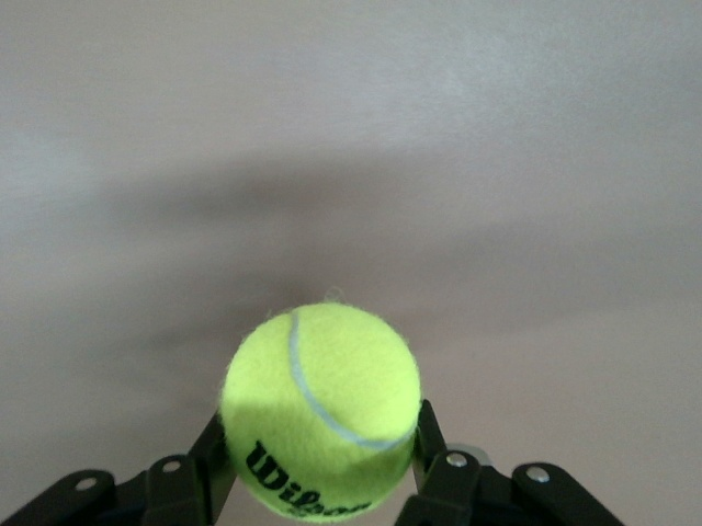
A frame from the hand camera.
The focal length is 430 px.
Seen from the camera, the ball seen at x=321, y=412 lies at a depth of 119 mm.
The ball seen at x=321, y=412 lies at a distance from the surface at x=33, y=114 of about 222 mm.
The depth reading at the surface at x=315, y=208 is 234 mm.
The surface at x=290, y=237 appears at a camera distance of 238 mm.
